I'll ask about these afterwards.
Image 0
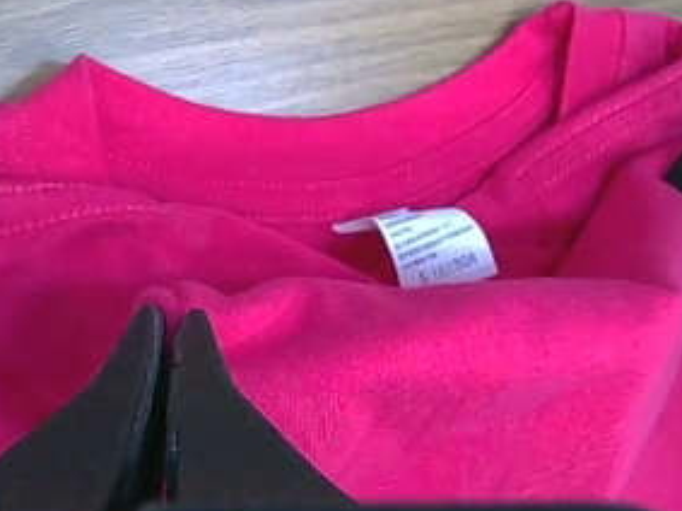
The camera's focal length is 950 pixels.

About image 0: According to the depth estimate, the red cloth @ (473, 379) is 19.8 centimeters from the camera.
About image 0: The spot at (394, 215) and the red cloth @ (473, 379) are 5.8 centimeters apart.
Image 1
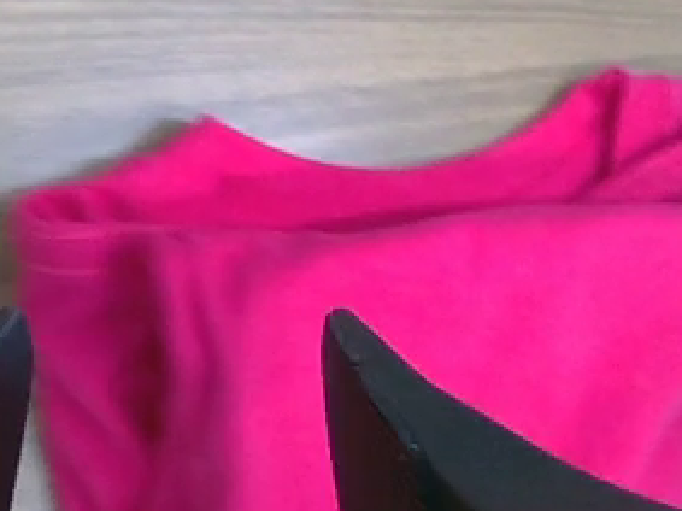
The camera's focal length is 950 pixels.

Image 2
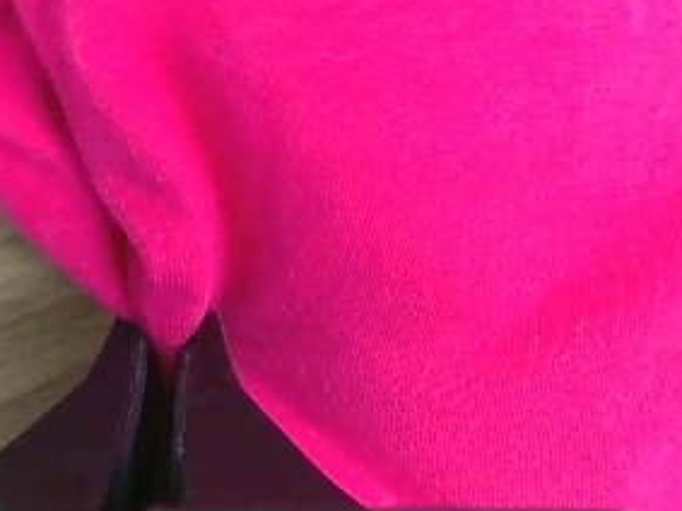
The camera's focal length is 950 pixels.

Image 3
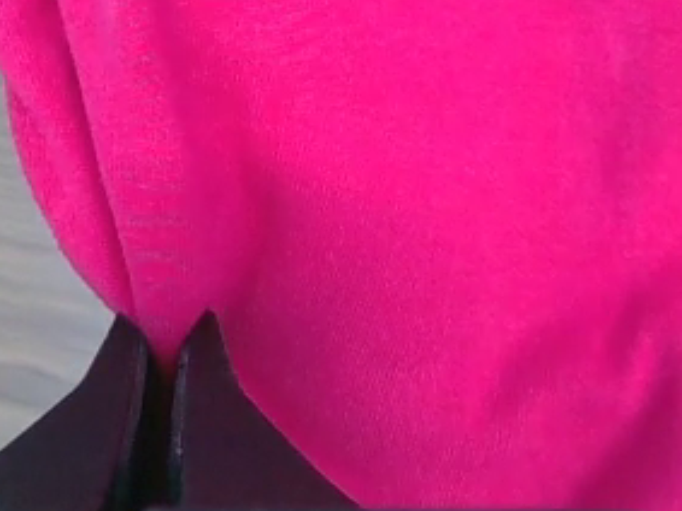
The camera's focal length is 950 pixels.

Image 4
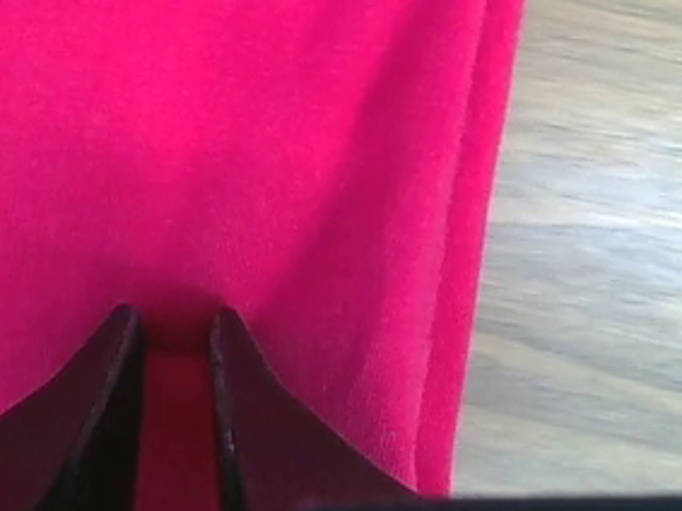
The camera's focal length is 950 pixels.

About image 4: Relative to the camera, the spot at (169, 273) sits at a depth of 14.9 centimeters.
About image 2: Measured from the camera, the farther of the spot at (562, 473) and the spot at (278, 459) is the spot at (562, 473).
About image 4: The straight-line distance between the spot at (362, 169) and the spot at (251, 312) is 2.9 centimeters.
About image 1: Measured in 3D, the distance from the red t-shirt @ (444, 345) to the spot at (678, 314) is 8.3 centimeters.
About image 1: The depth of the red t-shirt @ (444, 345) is 23.9 centimeters.
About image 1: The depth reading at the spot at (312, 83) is 26.0 centimeters.
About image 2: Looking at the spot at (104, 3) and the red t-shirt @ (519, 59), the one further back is the red t-shirt @ (519, 59).
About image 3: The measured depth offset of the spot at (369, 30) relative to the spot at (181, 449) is 6.8 centimeters.
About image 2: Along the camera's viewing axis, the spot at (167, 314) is 13.0 centimeters out.
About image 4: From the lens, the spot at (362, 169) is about 15.0 centimeters away.
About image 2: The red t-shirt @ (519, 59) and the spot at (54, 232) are 6.9 centimeters apart.
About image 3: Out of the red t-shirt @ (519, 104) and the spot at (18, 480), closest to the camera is the spot at (18, 480).
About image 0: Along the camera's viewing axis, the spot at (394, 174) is 25.2 centimeters out.
